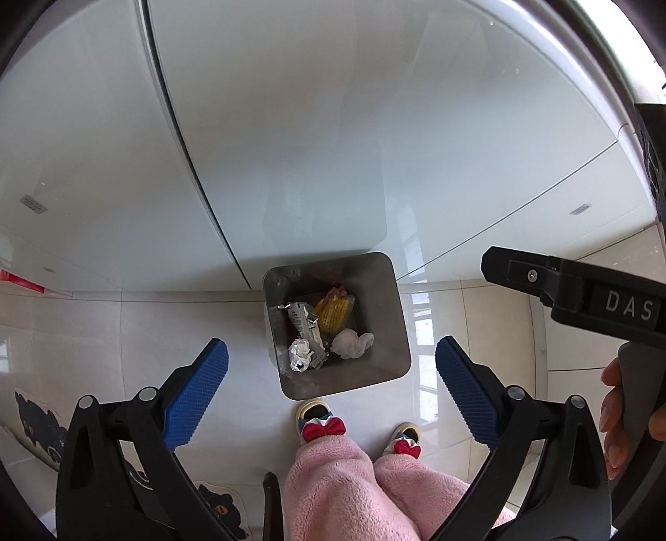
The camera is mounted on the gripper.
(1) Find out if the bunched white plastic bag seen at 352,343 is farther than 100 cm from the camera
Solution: no
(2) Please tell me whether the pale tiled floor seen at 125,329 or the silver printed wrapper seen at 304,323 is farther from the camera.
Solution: the pale tiled floor
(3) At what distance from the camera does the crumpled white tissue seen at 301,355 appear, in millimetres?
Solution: 454 mm
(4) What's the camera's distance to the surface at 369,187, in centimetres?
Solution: 22.1 cm
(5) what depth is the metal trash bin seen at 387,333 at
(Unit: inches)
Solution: 16.1 in
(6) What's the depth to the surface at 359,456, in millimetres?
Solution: 484 mm
